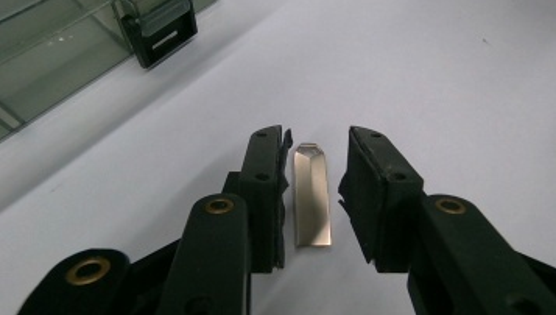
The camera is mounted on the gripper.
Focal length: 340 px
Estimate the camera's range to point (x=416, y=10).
roughly 172 millimeters

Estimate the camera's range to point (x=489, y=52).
roughly 170 millimeters

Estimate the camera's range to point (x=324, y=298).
roughly 114 millimeters

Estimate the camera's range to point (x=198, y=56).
roughly 142 millimeters

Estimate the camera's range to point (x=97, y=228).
roughly 112 millimeters

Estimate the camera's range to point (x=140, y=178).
roughly 121 millimeters

